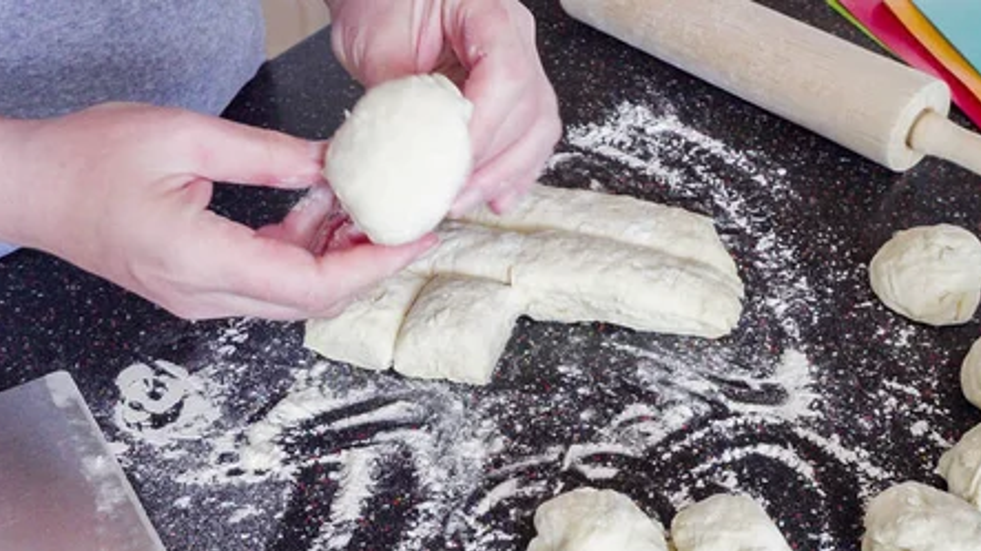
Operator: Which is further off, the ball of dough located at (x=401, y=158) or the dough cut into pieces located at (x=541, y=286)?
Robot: I'd go with the dough cut into pieces.
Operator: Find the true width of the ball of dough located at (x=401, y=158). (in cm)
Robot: It's about 7.0 centimeters across.
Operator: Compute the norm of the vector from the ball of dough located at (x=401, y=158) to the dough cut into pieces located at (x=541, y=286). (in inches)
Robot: They're about 5.5 inches apart.
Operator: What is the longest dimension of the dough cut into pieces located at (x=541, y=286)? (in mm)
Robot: Maybe 199 millimeters.
